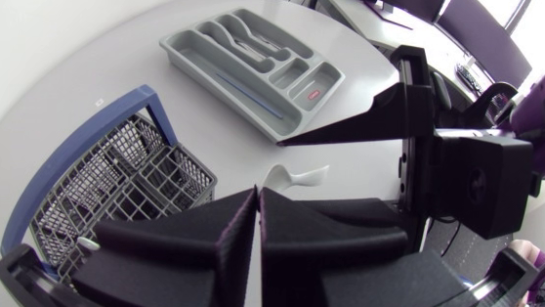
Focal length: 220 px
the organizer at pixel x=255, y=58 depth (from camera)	0.473m
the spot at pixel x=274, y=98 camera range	0.423m
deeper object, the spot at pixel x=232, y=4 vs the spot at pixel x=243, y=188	The spot at pixel x=232, y=4
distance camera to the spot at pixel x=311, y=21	0.690m
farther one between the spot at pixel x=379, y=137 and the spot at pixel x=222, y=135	The spot at pixel x=222, y=135
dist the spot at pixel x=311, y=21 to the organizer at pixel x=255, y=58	0.380m
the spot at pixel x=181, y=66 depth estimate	0.422m
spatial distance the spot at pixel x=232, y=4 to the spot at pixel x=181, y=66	0.406m
